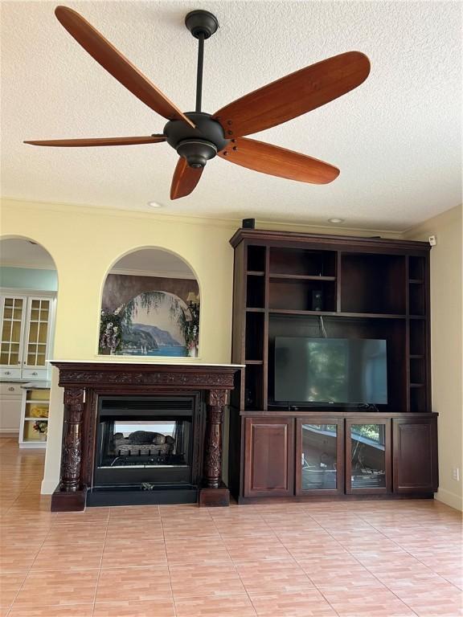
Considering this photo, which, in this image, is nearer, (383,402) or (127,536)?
(127,536)

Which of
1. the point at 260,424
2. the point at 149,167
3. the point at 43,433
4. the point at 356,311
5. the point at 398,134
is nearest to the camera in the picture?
the point at 398,134

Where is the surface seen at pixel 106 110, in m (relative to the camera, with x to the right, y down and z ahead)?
(-0.71, -1.13, 2.74)

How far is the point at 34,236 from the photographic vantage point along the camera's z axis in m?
4.51

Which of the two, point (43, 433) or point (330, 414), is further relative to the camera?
point (43, 433)

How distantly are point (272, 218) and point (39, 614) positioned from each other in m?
3.69

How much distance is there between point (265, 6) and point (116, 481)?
376cm

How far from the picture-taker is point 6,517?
373cm

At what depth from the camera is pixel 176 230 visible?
4816mm

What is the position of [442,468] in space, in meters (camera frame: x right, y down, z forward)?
(1.97, 1.50, 4.48)

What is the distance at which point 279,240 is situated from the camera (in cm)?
455

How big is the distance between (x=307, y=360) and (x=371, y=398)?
744mm

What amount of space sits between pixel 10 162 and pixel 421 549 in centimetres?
401

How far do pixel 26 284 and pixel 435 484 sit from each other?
6.41 m

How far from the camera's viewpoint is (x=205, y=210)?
460 cm

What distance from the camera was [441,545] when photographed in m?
3.37

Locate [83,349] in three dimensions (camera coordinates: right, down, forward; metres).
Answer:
(-1.39, 0.39, 4.54)

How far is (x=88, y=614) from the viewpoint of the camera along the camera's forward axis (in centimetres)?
237

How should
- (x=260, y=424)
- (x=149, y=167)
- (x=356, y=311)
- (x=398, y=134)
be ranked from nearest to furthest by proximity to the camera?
(x=398, y=134)
(x=149, y=167)
(x=260, y=424)
(x=356, y=311)

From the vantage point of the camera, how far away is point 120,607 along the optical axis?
7.99 feet

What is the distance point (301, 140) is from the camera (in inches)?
121

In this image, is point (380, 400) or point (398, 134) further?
point (380, 400)

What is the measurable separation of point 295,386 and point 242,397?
1.76 feet
